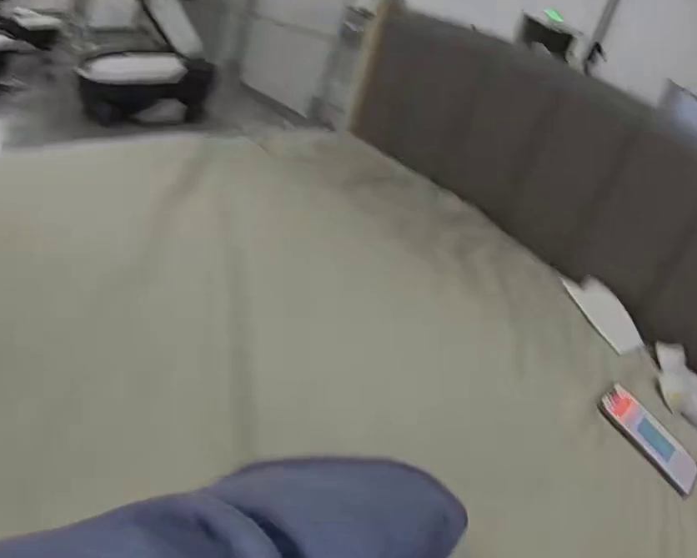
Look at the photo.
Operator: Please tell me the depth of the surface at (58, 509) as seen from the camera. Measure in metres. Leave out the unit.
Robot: 0.245
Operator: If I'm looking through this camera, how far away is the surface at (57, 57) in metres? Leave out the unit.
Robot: 3.475
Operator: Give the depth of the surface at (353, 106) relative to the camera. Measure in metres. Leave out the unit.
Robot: 1.161
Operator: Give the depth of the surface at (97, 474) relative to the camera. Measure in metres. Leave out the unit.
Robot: 0.277
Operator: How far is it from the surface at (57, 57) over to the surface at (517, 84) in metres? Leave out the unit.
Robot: 4.231
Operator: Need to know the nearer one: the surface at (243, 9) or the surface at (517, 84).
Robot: surface at (517, 84)
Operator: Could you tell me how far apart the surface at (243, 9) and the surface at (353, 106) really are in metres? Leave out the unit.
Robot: 2.502
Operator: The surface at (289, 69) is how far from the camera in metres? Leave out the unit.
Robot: 2.830
